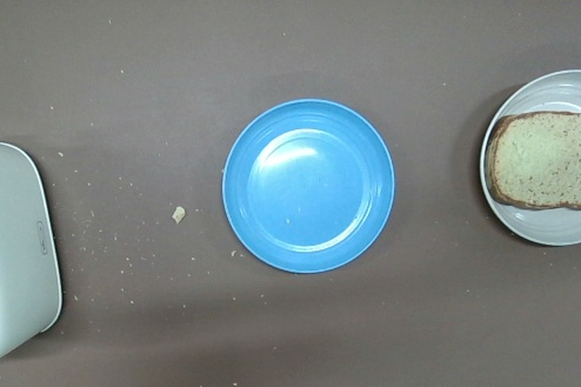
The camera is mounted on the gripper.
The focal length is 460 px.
I'm about to grab the blue plate. How wide is it? (Unit: cm) Just the number. -> 19.9
So how far away from us is the slice at (545, 155) in this picture? (Unit: cm) Just the number. -> 52.2
